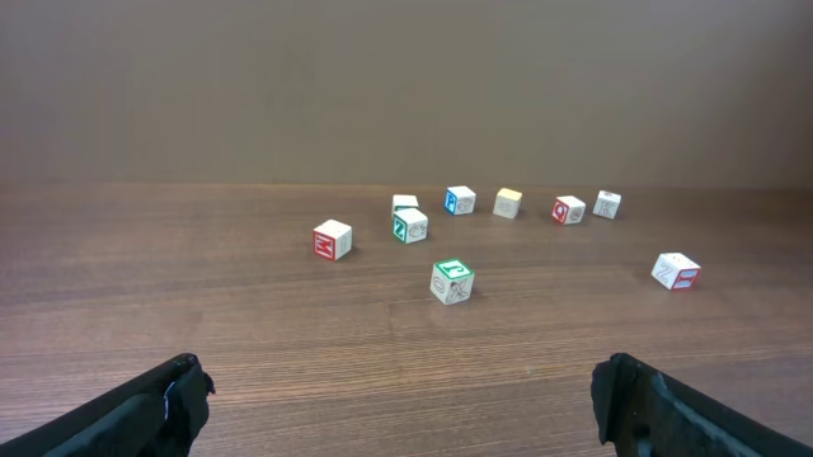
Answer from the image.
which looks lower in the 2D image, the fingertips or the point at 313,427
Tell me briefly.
The point at 313,427 is lower in the 2D image.

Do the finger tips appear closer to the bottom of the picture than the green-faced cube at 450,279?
Yes.

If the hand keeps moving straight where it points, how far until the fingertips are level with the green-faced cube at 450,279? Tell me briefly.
About 25.5 centimeters.

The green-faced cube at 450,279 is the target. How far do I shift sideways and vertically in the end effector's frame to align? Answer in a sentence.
The gripper should go 4.0 centimeters right and 13.9 centimeters down.

